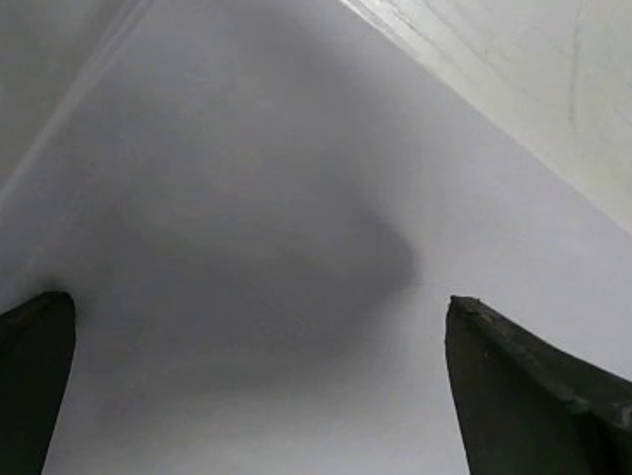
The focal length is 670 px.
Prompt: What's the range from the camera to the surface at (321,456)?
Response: 0.191 meters

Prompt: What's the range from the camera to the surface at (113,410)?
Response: 0.167 meters

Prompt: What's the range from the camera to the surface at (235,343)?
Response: 0.168 meters

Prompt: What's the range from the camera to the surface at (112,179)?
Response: 0.142 meters

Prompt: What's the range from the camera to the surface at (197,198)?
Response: 0.149 meters

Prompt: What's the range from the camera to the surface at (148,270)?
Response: 0.153 meters

